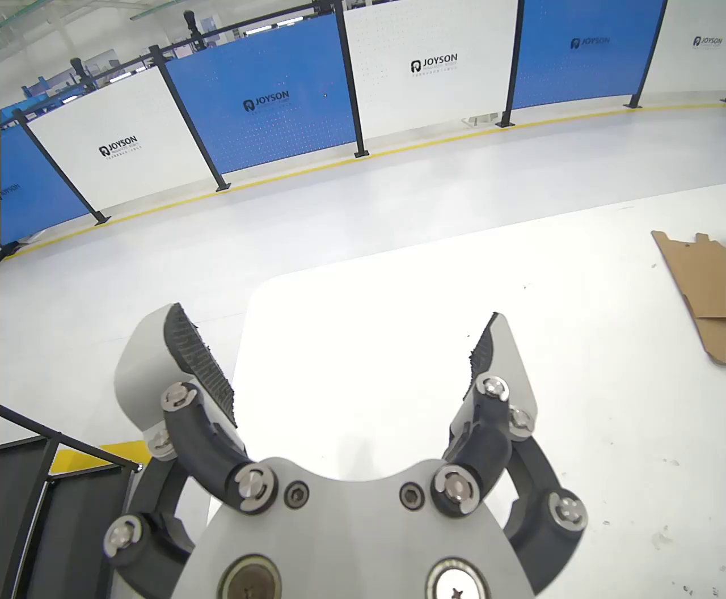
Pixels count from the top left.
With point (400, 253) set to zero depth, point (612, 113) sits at 2.04 metres.
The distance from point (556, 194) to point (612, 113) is 1.95 metres.
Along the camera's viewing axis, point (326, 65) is 2.02 metres out.
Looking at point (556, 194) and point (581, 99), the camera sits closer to point (556, 194).
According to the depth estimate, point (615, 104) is 2.44 metres from the camera.
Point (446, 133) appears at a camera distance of 2.53 metres.
